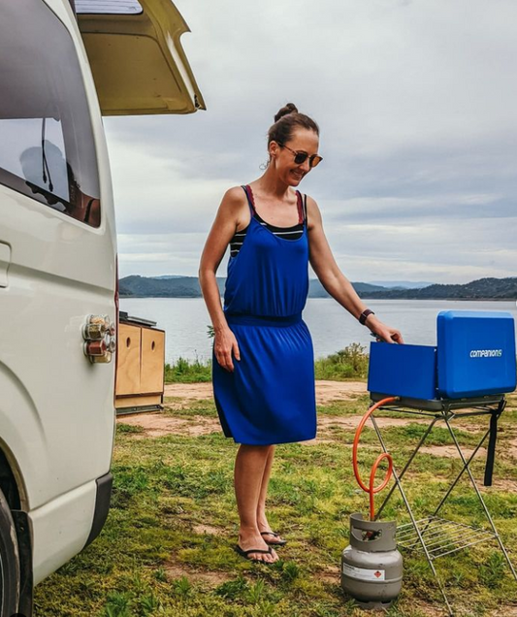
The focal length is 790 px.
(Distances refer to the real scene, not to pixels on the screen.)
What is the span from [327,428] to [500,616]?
4.74 meters

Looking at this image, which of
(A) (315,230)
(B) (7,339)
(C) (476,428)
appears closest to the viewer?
(B) (7,339)

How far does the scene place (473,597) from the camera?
349 cm

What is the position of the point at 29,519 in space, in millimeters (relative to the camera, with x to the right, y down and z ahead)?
(-611, 563, 2109)

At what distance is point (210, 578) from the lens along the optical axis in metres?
3.58

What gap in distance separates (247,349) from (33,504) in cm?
170

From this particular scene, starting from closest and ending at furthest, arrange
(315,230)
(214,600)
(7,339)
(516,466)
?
(7,339) < (214,600) < (315,230) < (516,466)

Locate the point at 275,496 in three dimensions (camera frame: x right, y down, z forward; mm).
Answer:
(112, 1203, 5066)

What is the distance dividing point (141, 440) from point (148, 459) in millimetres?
915

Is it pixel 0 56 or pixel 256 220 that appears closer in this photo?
pixel 0 56

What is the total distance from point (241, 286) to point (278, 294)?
0.60 feet

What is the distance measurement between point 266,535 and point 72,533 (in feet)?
6.14

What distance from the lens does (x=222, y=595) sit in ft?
11.1

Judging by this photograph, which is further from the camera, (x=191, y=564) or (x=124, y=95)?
(x=124, y=95)

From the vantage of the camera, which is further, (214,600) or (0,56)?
(214,600)

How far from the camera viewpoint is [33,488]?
2.15m

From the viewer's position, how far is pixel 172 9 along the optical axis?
10.8 feet

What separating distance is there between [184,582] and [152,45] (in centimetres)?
244

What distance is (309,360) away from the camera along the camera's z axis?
387 cm

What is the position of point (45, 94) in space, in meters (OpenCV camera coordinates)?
(-0.64, -0.64, 2.38)

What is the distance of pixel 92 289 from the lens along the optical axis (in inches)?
101

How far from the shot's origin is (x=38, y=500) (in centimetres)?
217

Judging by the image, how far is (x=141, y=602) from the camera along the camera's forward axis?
326 cm
